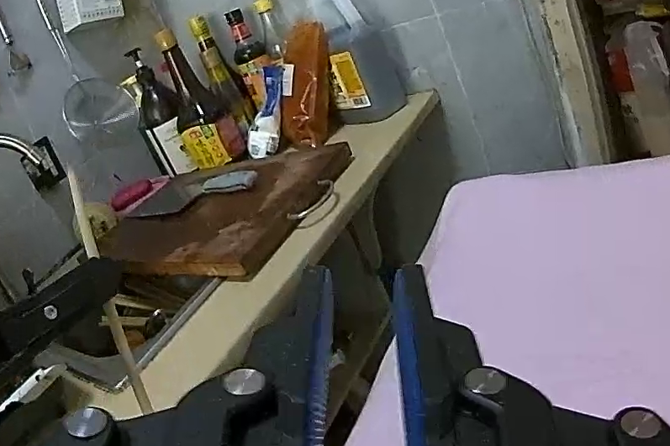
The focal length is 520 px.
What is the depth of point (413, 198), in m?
0.972
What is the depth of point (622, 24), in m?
1.603
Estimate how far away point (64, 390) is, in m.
0.425
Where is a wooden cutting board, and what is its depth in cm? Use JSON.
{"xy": [222, 233], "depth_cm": 57.8}
